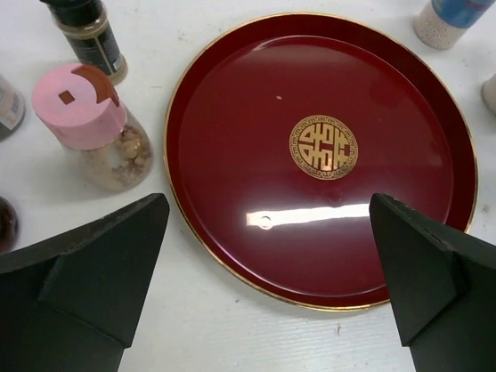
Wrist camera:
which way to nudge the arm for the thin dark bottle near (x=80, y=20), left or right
left
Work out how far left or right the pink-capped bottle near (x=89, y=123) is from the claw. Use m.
left 0.111 meters
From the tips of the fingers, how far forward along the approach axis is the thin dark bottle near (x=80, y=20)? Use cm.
16.6 centimeters
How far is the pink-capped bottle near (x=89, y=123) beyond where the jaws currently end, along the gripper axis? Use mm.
71 millimeters
